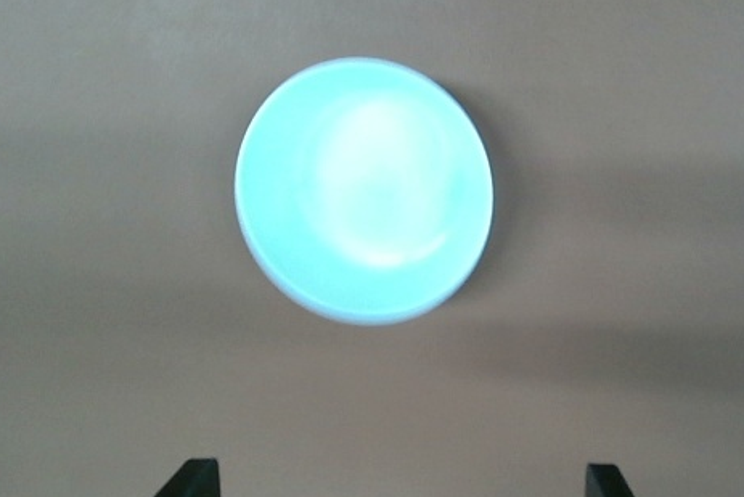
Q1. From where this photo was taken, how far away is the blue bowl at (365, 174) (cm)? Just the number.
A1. 32

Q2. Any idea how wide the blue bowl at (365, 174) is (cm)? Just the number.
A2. 12

